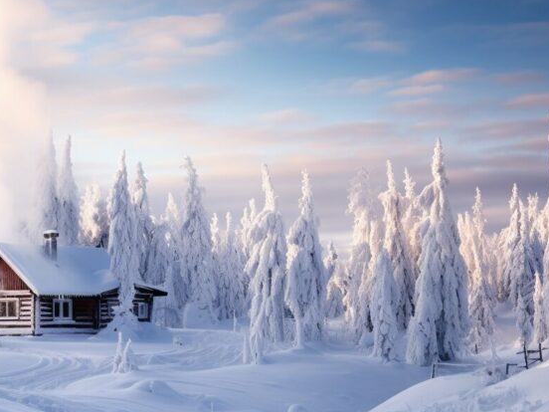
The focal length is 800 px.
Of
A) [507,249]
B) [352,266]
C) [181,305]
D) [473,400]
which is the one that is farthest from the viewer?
[507,249]

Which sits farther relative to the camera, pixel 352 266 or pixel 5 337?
pixel 352 266

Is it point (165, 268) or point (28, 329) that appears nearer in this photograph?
point (28, 329)

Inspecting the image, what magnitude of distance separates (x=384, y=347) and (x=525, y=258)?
105 ft

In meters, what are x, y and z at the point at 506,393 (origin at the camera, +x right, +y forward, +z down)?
(6.37, 22.72, 5.18)

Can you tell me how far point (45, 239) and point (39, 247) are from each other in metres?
0.79

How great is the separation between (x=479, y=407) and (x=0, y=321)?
1269 inches

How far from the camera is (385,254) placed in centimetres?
4405

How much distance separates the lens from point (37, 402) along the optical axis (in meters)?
21.9

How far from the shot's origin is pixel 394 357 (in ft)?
140

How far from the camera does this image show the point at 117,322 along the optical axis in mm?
47361

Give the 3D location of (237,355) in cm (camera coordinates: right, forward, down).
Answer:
(-200, 4270, 799)

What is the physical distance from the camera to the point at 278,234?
47.7 m

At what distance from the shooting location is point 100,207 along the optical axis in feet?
230

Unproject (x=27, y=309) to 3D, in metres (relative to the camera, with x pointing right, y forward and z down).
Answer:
(-14.63, 46.37, 6.10)

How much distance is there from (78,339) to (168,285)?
18159mm

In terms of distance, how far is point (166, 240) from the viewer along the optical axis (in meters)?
66.0

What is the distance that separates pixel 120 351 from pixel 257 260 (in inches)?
657

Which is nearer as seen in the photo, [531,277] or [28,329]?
[28,329]

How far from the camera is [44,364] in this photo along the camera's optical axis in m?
33.9

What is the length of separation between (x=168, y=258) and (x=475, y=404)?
44.4 metres

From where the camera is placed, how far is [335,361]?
136 ft

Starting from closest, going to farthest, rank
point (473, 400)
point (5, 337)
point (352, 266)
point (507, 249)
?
point (473, 400), point (5, 337), point (352, 266), point (507, 249)
